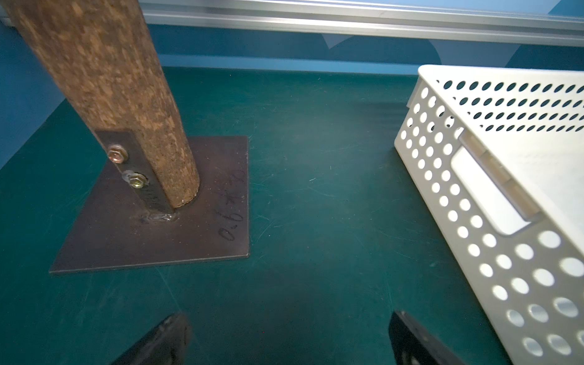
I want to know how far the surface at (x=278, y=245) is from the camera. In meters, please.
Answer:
Approx. 0.169 meters
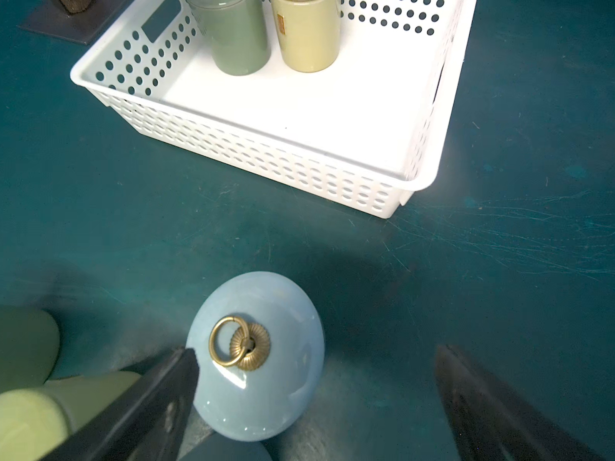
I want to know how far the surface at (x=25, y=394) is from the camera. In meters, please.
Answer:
Approx. 0.151 meters
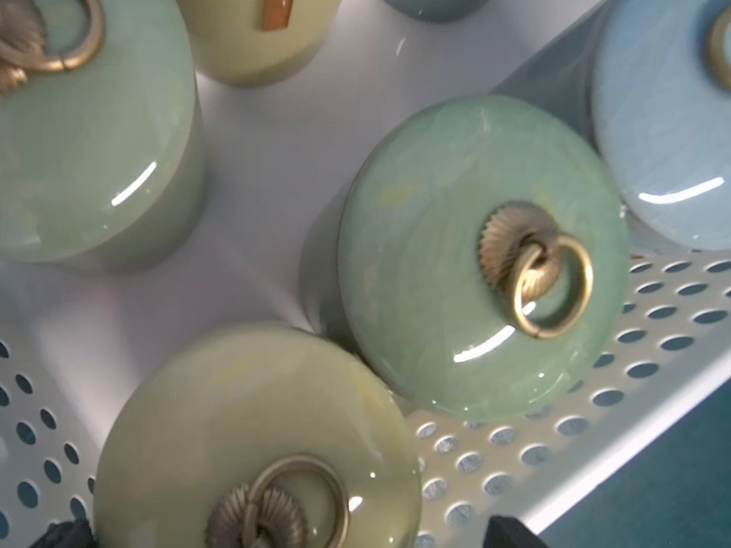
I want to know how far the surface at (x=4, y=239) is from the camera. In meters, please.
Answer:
Approx. 0.080 meters
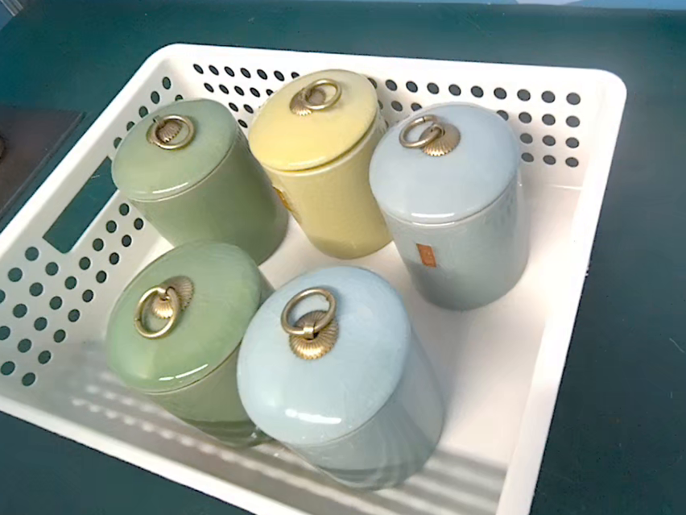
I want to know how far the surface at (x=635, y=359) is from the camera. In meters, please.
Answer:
Approx. 0.277 meters
